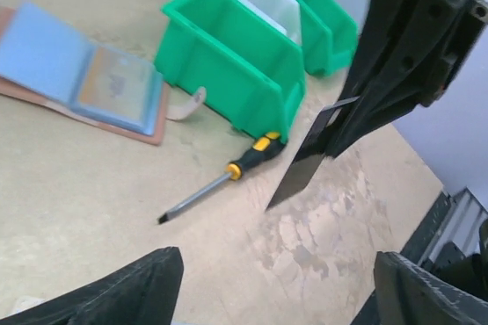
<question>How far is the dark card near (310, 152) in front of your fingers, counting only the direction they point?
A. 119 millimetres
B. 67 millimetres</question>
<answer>A.</answer>
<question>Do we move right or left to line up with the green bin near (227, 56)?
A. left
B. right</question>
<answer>A.</answer>
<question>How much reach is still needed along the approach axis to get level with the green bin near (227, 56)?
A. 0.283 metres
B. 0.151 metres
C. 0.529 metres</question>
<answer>A.</answer>
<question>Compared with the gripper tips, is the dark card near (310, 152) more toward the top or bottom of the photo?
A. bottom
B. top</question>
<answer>B.</answer>
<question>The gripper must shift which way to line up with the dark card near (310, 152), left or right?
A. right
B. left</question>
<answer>A.</answer>
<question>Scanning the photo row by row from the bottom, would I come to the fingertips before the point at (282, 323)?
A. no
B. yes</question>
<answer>A.</answer>
